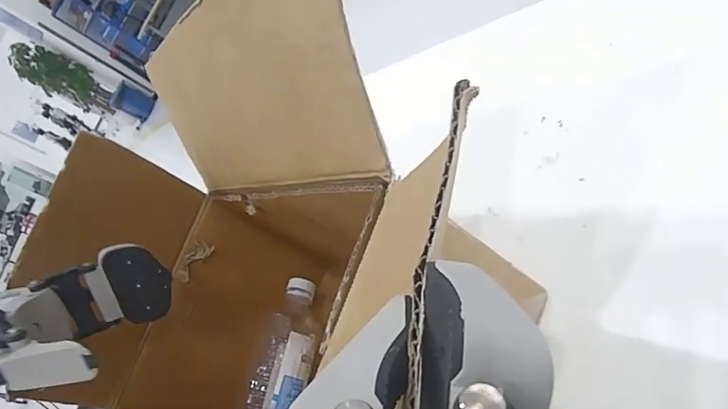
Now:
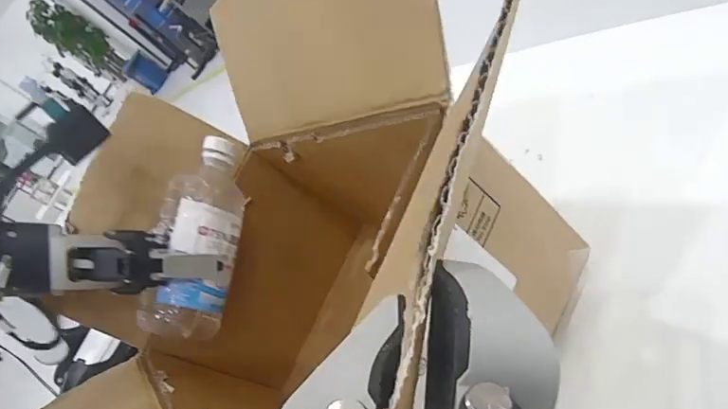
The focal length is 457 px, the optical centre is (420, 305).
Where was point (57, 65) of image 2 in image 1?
[46, 106]
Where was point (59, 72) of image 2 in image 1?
[48, 112]
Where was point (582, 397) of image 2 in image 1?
[653, 396]
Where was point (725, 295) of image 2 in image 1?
out of view
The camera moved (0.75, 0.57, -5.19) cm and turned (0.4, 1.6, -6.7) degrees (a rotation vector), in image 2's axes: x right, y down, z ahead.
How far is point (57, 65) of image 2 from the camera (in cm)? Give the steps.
Match in image 1: (46, 106)
Lens distortion: too large to triangulate
Depth ~ 508.4 cm
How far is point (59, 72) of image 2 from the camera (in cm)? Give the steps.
Match in image 1: (48, 112)
Lens distortion: too large to triangulate
Depth ~ 511.9 cm
